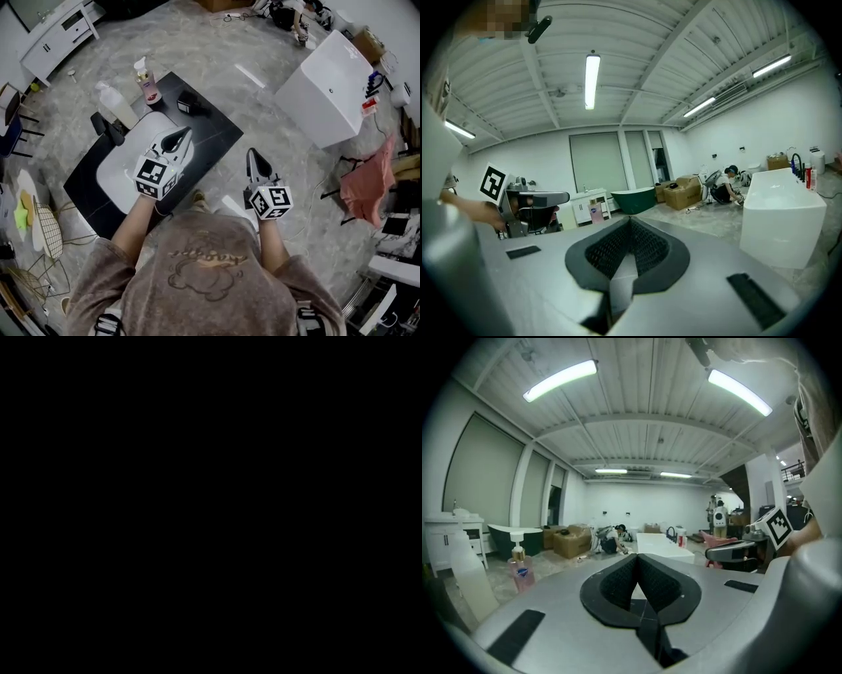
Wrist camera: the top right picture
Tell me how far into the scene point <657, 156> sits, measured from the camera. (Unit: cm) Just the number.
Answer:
404.1
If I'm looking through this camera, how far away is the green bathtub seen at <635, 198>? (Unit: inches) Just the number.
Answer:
98.9
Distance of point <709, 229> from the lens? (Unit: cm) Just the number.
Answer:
118.1
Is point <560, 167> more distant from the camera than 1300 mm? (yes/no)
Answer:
yes
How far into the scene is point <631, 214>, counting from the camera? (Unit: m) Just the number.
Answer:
2.575
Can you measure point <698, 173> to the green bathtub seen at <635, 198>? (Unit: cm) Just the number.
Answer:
335.9
